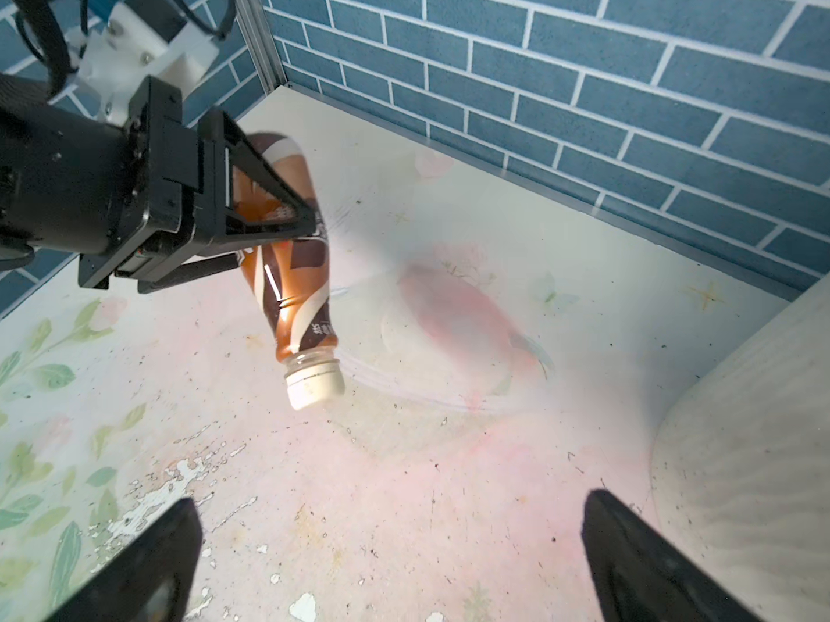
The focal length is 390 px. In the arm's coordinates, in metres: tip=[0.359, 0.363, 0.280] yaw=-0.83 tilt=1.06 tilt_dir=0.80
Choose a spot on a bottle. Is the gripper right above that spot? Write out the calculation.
Bottle: at (286, 269)
Spot straight below the gripper: (423, 553)
Error right in the picture ≈ -0.072 m
Error up in the picture ≈ 0.132 m
Picture right, in the arm's axes = (cos(yaw), sin(yaw)) = (cos(-0.83), sin(-0.83)) = (0.675, -0.738)
Picture up, in the arm's axes = (-sin(yaw), cos(yaw)) = (0.738, 0.675)
Move = error right × picture right + error up × picture up = -0.072 × (0.675, -0.738) + 0.132 × (0.738, 0.675) = (0.049, 0.142) m
Target = tip + move = (0.359, 0.363) + (0.049, 0.142) = (0.408, 0.505) m
Length of the move = √(0.049² + 0.142²) = 0.150 m
Lined up (within 0.02 m)? 0.150 ≥ 0.02, so no
